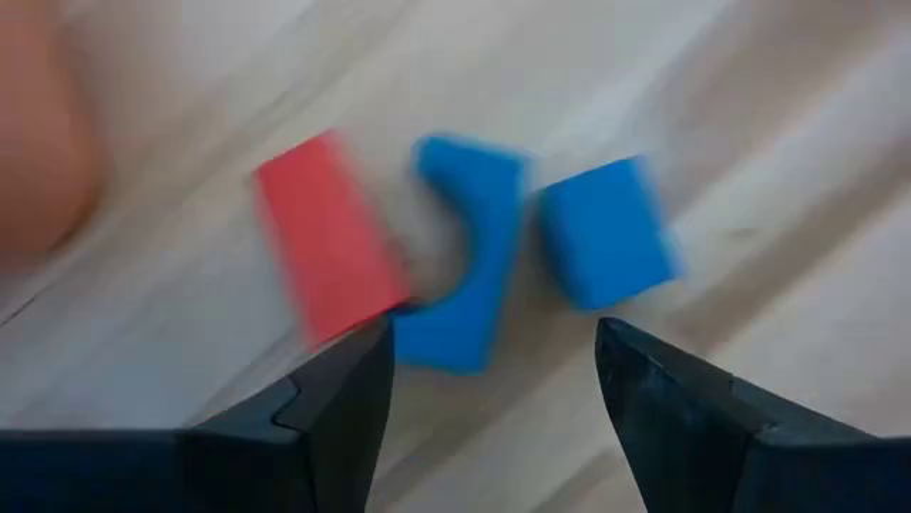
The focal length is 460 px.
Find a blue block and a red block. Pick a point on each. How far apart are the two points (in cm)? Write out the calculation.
Blue block: at (605, 244), depth ≈ 13.4 cm
Red block: at (346, 277), depth ≈ 13.2 cm
Difference in the image plane ≈ 7.5 cm
Depth difference = 13.4 - 13.2 = 0.2 cm
Total distance = √(difference in the image plane² + depth difference²) = √(7.5² + 0.2²) = 7.5 cm
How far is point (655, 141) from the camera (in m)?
0.156
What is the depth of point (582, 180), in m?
0.135
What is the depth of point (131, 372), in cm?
15.0
